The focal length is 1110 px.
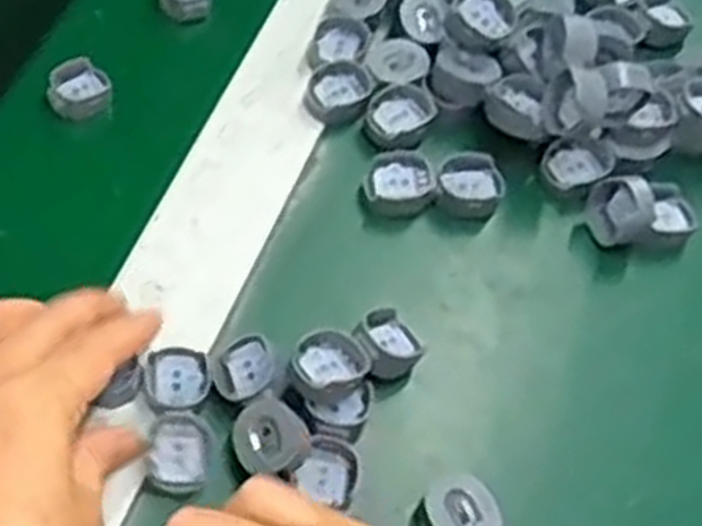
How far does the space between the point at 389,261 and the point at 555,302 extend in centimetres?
6.9

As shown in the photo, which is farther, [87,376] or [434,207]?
[434,207]

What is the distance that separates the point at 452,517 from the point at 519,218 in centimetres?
15.2

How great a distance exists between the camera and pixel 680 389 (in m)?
0.475

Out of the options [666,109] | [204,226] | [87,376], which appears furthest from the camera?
[666,109]

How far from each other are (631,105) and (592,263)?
69mm

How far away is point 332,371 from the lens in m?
0.425

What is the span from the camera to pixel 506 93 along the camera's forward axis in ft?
1.685

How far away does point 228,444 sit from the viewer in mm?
409

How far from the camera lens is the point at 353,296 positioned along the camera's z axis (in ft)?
1.538

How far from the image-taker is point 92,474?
14.49 inches

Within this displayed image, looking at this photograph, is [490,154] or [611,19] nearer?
[490,154]

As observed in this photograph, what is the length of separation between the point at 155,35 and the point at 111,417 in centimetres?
22.1

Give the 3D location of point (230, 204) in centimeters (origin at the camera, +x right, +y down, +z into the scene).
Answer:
(-5.2, -2.5, 47.9)

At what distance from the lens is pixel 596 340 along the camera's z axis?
48.1 cm

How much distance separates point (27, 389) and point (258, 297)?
132 mm

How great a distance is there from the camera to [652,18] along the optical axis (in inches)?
22.19

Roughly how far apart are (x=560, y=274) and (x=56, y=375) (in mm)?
232

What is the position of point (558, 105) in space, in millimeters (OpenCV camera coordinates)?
(83, -66, 500)

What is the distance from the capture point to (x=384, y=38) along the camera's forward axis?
1.768ft

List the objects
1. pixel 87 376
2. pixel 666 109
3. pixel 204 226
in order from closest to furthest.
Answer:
pixel 87 376, pixel 204 226, pixel 666 109

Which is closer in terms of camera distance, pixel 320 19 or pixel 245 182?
pixel 245 182

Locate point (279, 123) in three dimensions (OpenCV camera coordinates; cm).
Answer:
(-3.4, -6.3, 50.9)
